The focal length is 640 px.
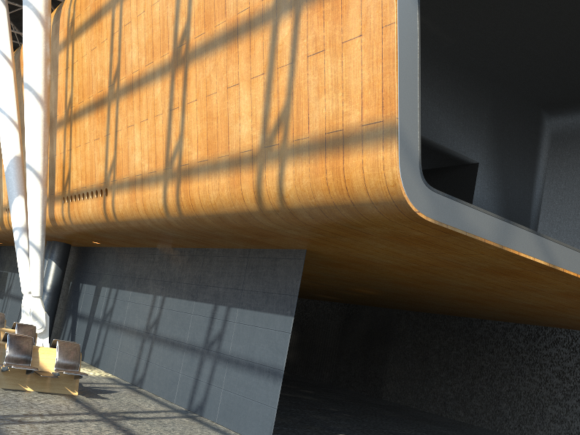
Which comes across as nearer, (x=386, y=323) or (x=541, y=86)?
(x=541, y=86)

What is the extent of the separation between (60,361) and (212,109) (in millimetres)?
5242

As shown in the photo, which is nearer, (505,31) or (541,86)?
(505,31)

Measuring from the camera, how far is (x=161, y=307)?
530 inches

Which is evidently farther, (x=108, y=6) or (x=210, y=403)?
(x=108, y=6)

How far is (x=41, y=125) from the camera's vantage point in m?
14.3

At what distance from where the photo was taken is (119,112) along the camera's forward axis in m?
11.5

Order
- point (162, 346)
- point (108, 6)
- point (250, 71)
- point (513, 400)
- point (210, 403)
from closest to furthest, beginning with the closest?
point (250, 71), point (210, 403), point (108, 6), point (162, 346), point (513, 400)

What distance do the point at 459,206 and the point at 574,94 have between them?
11.4 metres

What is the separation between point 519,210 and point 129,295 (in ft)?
32.9

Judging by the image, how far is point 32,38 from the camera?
14.0 metres

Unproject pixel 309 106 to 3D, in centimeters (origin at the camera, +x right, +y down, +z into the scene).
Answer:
(21, -118, 703)

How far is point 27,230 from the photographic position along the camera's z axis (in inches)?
634

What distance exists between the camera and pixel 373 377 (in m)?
22.6

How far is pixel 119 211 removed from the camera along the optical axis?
38.3 ft

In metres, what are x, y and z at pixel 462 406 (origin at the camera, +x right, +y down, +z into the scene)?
(5.28, 5.79, 19.31)

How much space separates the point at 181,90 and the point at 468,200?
342 inches

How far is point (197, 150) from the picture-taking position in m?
9.13

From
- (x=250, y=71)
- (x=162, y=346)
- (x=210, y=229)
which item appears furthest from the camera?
(x=162, y=346)

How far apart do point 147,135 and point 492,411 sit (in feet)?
43.9

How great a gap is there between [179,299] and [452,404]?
10776mm

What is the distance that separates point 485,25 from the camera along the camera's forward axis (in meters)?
13.3

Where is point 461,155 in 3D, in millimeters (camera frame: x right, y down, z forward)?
(4074, -1473, 15483)
